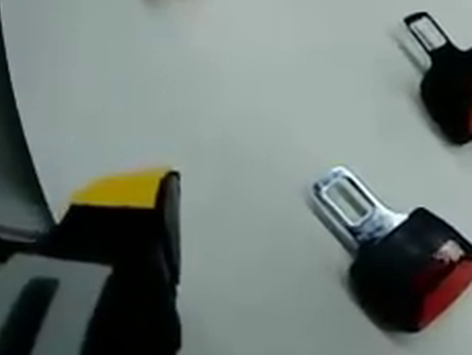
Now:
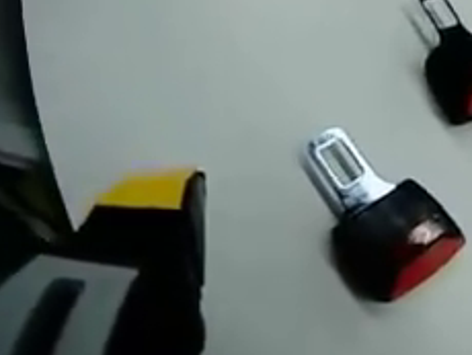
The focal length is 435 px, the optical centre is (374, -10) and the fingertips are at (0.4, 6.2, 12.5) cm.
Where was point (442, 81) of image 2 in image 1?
[439, 102]
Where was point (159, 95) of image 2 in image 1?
[156, 151]
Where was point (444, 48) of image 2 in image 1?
[436, 69]
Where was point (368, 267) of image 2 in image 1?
[390, 299]
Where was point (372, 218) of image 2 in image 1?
[388, 250]
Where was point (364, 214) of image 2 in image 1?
[379, 247]
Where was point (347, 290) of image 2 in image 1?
[373, 324]
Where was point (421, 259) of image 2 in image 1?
[443, 285]
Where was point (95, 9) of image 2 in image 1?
[81, 71]
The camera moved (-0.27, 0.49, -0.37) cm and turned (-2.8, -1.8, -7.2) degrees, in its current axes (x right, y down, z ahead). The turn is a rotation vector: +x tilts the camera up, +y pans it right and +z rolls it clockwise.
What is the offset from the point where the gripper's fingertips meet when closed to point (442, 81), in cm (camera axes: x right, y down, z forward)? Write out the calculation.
Same point in image 1: (439, 102)
Lens distortion: small
With the camera's turn undone = (439, 102) rotated by (2.8, 1.8, 7.2) degrees = (439, 88)
Shift in y = 88 − 81 = 7 px, too small to triangulate
Depth by eye ≈ 24.2 cm
Right of the camera ≈ 3.9 cm
Down from the camera ≈ 5.2 cm
From the fingertips = (right, down, depth) − fingertips = (3.9, 5.2, 24.2) − (0.4, 6.2, 12.5) = (3.5, -1.0, 11.7) cm
Between the fingers? no
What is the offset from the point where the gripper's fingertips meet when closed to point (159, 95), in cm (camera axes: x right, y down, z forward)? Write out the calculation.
Same point in image 1: (156, 151)
Lens distortion: too large to triangulate
Depth by eye ≈ 20.7 cm
Right of the camera ≈ -11.5 cm
Down from the camera ≈ 5.6 cm
From the fingertips = (right, down, depth) − fingertips = (-11.5, 5.6, 20.7) − (0.4, 6.2, 12.5) = (-11.9, -0.6, 8.2) cm
Between the fingers? no
